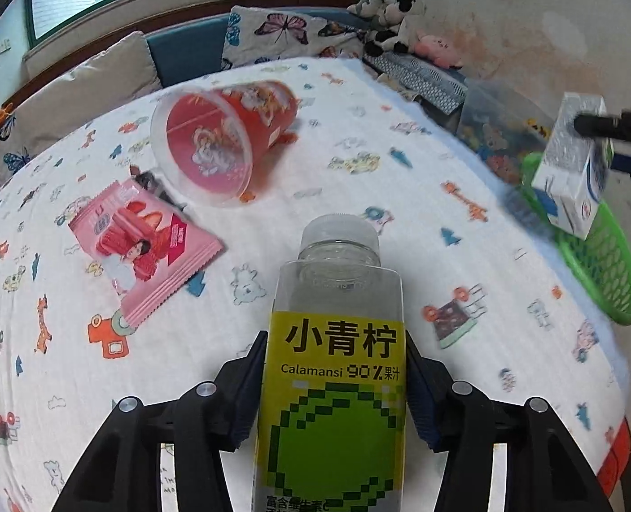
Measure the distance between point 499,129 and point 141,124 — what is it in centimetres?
85.7

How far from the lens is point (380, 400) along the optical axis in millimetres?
80

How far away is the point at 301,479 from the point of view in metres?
0.065

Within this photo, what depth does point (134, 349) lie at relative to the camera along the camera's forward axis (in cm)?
13.4

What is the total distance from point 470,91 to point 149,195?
882mm

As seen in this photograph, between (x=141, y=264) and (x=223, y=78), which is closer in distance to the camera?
(x=141, y=264)

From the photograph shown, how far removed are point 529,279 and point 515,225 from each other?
5.8 centimetres

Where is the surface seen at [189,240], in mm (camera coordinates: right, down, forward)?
(-77, -10, 157)

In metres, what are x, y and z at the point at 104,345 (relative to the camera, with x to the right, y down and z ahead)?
(-0.136, 0.055, 0.132)

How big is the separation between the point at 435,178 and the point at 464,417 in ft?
0.723

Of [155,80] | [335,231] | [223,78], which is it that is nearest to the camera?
[335,231]

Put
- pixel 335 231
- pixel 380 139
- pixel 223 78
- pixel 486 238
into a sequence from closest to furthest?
pixel 335 231 → pixel 486 238 → pixel 380 139 → pixel 223 78

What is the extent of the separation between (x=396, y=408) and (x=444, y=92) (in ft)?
3.490

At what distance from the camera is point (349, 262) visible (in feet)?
0.363

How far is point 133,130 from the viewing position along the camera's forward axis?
0.272m

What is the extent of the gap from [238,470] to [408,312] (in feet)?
0.433

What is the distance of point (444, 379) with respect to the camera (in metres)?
0.076

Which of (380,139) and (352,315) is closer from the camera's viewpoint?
(352,315)

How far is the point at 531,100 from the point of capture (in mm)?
655

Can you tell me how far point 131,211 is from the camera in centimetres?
16.0

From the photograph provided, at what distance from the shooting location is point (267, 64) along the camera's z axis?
397mm

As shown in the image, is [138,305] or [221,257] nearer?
[138,305]

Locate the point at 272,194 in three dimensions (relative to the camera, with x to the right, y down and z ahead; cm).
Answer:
(-3.3, -4.7, 20.6)
